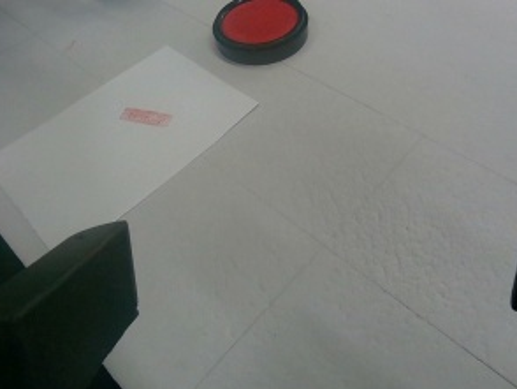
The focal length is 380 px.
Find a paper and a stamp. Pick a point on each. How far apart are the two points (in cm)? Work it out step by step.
Paper: at (87, 164), depth ≈ 23.2 cm
Stamp: at (141, 117), depth ≈ 24.9 cm
Difference across the image ≈ 4.3 cm
Depth difference = 24.9 - 23.2 = 1.7 cm
Straight-line distance = sqrt(difference across the image^2 + depth difference^2) = sqrt(4.3^2 + 1.7^2) = 4.6 cm
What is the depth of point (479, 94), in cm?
23.5
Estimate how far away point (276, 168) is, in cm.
21.8
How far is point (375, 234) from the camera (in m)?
0.192
